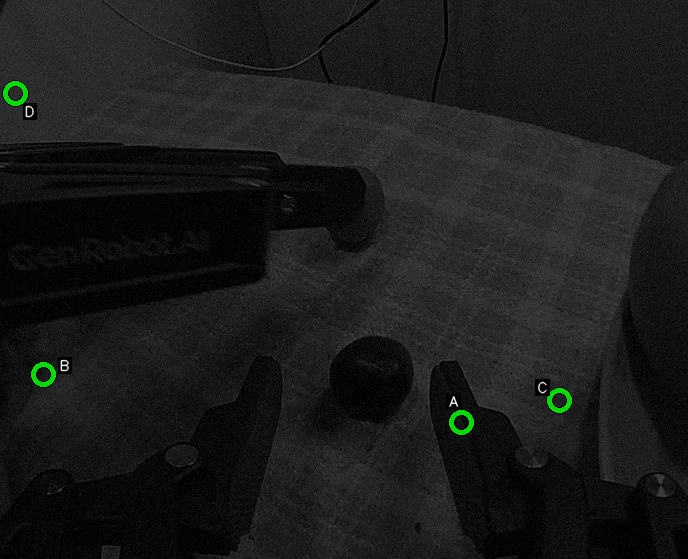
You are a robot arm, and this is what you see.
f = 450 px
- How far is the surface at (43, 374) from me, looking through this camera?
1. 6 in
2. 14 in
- 1
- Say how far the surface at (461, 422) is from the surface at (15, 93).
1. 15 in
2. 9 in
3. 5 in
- 1
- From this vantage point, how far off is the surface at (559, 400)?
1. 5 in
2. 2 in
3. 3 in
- 1
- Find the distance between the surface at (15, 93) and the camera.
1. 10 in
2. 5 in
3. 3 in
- 1
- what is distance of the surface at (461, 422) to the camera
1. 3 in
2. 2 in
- 1
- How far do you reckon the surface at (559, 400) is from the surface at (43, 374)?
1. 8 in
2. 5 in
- 1
